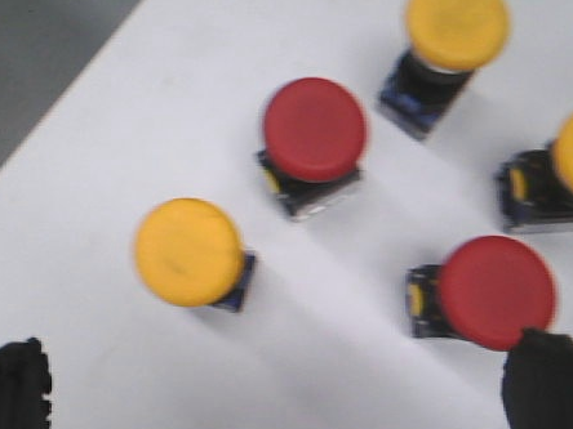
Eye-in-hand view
### If a robot sorting these two by position mixed up its rule and ordered them left-to-right instead of right-to-left, which comes first, the red button at x=315, y=120 or the round yellow-orange plastic button cap at x=458, y=12?
the red button

### Suppose the red button at x=315, y=120 got nudged directly away from the round yellow-orange plastic button cap at x=458, y=12. Would it move to the right or left in the image?
left

